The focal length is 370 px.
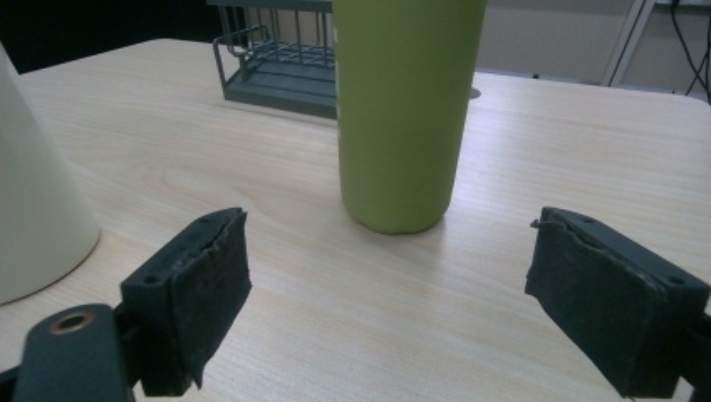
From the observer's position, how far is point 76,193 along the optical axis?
196mm

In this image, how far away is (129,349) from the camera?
6.1cm

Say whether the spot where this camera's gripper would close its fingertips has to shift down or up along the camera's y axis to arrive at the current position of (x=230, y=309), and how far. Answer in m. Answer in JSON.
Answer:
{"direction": "down", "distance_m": 0.019}

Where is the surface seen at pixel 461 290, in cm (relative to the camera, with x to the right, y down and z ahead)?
(5.5, 4.6, 18.6)

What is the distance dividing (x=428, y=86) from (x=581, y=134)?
239 millimetres

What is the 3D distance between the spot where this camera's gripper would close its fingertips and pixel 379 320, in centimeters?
7.7

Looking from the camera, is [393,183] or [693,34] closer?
[393,183]

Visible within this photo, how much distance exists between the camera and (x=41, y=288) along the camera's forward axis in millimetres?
185

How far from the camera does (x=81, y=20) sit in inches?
35.44

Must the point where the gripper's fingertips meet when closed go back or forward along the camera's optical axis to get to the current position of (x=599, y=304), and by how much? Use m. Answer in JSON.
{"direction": "back", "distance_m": 0.038}

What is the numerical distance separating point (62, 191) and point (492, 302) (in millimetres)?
224

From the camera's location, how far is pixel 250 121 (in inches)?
13.96

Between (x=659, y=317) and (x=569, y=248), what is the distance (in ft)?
0.076

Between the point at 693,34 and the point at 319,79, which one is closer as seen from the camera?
the point at 319,79

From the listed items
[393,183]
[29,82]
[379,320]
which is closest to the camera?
[379,320]

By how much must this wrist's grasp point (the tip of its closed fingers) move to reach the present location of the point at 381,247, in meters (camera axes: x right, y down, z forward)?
(0.006, 0.020, 0.099)

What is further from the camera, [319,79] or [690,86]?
[690,86]

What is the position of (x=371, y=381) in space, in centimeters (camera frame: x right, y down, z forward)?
(0.7, 7.4, 14.9)

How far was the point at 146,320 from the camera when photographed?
0.063 metres

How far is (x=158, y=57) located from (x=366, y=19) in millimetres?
514

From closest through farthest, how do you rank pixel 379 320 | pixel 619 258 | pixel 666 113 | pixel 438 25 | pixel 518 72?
pixel 619 258, pixel 438 25, pixel 379 320, pixel 666 113, pixel 518 72

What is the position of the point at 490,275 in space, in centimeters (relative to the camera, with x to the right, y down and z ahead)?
(7.2, 4.0, 19.4)

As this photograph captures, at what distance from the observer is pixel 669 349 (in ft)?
0.214

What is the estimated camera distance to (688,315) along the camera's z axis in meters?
0.063

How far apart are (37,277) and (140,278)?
17.1 centimetres

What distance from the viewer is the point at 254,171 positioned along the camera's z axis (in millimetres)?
279

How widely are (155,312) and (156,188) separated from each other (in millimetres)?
228
